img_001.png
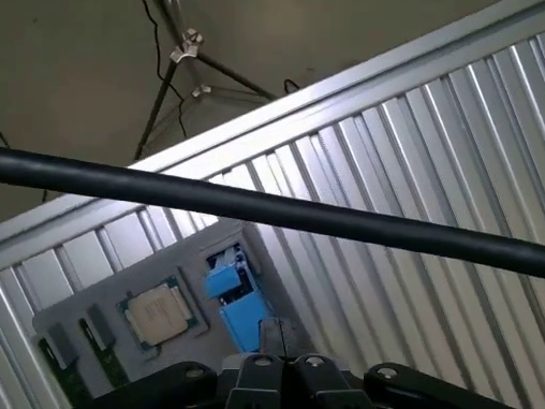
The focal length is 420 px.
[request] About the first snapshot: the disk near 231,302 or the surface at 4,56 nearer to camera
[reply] Should be the disk near 231,302.
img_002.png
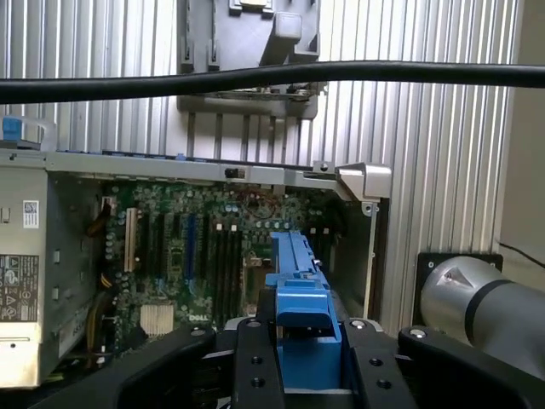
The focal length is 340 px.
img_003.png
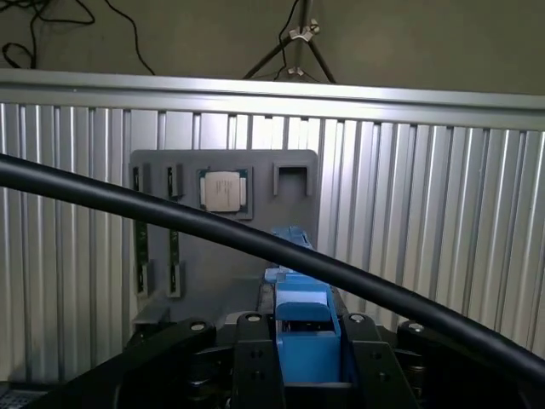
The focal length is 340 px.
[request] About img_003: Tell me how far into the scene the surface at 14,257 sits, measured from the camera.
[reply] Around 392 mm.
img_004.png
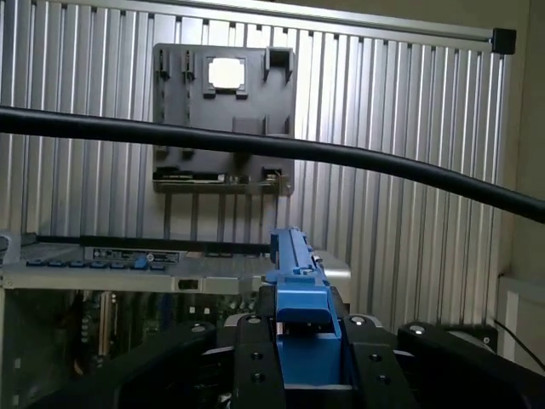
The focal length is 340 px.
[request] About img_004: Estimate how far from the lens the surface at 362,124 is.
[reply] It's 523 mm away.
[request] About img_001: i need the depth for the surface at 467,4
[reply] The surface at 467,4 sits about 1264 mm away.
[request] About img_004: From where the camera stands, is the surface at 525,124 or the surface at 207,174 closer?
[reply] It's the surface at 207,174.
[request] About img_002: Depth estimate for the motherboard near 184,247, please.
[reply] I'd estimate 481 mm.
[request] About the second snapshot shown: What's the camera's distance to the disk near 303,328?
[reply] Depth: 112 mm.
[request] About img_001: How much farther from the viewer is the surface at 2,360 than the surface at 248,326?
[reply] About 150 mm further away.
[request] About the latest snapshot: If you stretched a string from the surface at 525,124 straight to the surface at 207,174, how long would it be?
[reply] I get 530 mm.
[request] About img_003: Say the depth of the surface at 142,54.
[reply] Estimated at 1194 mm.
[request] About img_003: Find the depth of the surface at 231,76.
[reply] Looks like 1198 mm.
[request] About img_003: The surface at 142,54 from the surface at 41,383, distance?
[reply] That's roughly 1116 mm.
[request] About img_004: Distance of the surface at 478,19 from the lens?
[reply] About 549 mm from the camera.
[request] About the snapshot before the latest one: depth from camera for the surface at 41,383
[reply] Close to 406 mm.
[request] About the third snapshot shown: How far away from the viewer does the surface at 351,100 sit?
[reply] 368 mm, roughly.
